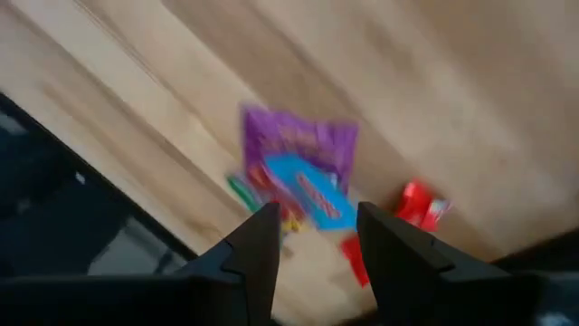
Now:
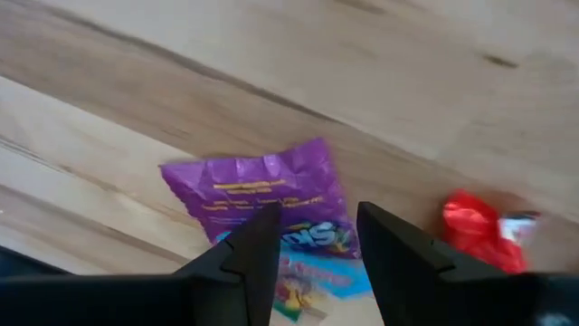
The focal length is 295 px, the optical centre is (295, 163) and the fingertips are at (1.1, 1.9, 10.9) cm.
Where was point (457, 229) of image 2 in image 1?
[408, 199]
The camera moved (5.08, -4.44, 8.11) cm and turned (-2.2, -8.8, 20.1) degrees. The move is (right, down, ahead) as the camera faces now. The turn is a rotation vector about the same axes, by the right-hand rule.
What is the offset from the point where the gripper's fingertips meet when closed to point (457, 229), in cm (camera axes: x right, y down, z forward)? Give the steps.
Same point in image 1: (408, 199)
Lens distortion: small
Without the rotation = (408, 199) rotated by (2.2, 8.8, -20.1) degrees = (467, 138)
Disparity in y = 138 − 229 = -91 px
Pixels from centre = 138 − 163 = -25 px
Depth = (focal length × move down − pixels from centre × move ahead) / disparity = (295 × (-4.44) − (-25) × 8.11) / (-91) = (-1309.8 − (-202.75)) / (-91) = -1107.05 / (-91) = 12.2 cm
Right of the camera = (x − centre x) × depth / focal length = (457 − 295) × 12.2 / 295 = 6.7 cm
Down from the camera = (y − centre y) × depth / focal length = (229 − 163) × 12.2 / 295 = 2.7 cm
Offset = (right, down, depth) − fingertips = (6.7, 2.7, 12.2) − (1.1, 1.9, 10.9) = (5.6, 0.8, 1.3) cm
Is that point where the fingertips would close? no
